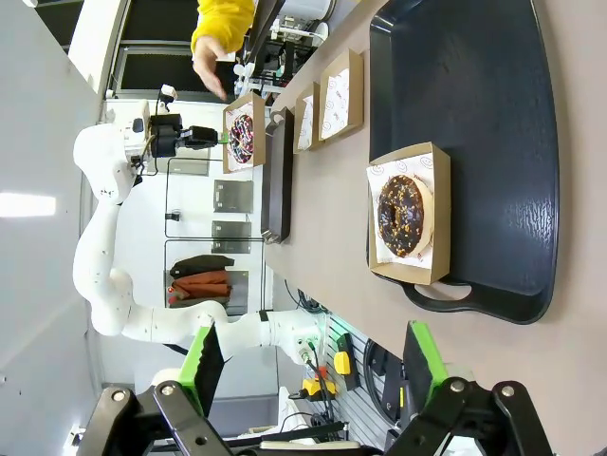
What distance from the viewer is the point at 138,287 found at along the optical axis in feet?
13.027

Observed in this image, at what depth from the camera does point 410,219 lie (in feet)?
1.177

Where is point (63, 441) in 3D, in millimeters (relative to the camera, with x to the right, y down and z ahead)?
(-2378, 2012, 2351)

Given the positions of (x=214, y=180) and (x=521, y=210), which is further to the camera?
(x=214, y=180)

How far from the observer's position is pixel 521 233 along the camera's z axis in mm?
257

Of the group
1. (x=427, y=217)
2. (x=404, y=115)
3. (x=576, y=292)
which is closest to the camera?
(x=576, y=292)

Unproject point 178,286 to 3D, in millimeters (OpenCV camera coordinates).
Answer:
(-1504, 594, 3918)

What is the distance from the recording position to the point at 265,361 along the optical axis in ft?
14.730

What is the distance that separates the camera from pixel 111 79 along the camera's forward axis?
378.4 cm

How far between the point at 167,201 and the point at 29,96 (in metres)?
2.309

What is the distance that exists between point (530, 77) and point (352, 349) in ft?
2.566

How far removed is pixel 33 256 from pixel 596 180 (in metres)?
3.271

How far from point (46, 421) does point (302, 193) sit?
3.168 m

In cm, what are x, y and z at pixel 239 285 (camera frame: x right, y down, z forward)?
(-83.9, 62.9, 437.4)

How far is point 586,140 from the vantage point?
0.192m

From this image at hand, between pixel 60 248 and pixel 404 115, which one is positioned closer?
pixel 404 115

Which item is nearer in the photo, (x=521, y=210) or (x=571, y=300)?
(x=571, y=300)

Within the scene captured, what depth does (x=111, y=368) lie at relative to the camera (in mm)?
3904

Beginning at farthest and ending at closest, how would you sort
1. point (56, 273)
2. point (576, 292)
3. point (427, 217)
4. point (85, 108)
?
1. point (85, 108)
2. point (56, 273)
3. point (427, 217)
4. point (576, 292)

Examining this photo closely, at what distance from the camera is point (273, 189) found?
1040mm

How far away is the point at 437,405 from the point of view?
8.3 centimetres

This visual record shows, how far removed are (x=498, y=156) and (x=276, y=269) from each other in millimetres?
866

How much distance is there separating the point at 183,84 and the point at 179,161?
1.074 meters
